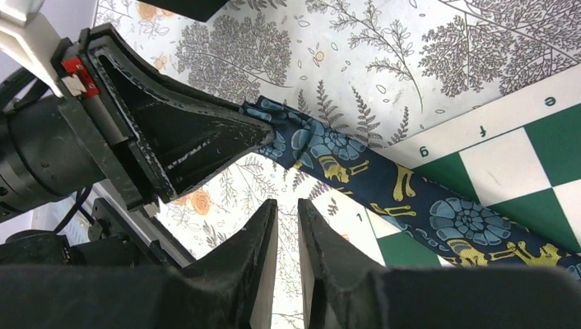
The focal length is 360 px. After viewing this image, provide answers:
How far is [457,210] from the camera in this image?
8.41 inches

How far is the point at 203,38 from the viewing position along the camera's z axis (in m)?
0.357

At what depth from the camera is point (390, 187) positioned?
9.14 inches

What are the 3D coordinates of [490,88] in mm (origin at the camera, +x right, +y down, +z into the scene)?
(119, -46, 212)

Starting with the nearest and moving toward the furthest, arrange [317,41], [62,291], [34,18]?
[62,291]
[34,18]
[317,41]

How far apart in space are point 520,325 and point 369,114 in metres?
0.235

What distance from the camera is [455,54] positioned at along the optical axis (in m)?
0.222

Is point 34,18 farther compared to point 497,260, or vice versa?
point 497,260

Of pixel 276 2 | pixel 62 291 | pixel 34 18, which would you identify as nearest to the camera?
pixel 62 291

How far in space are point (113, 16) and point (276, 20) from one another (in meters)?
0.274

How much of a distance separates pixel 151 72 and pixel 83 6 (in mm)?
437

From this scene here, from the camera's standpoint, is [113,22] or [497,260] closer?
[497,260]

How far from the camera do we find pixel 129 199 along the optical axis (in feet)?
0.658

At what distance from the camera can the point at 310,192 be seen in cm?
29.0

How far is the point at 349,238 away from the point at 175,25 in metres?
0.289

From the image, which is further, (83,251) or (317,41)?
(83,251)

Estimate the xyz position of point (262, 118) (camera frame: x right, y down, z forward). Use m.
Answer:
(-0.020, -0.031, 0.244)

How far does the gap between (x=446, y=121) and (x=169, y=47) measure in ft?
0.993

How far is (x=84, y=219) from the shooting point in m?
0.523

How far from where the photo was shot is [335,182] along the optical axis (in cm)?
24.8

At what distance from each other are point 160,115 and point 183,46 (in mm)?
204

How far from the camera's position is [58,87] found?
0.161 meters

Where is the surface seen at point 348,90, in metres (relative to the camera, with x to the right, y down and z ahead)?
(0.043, -0.056, 0.266)
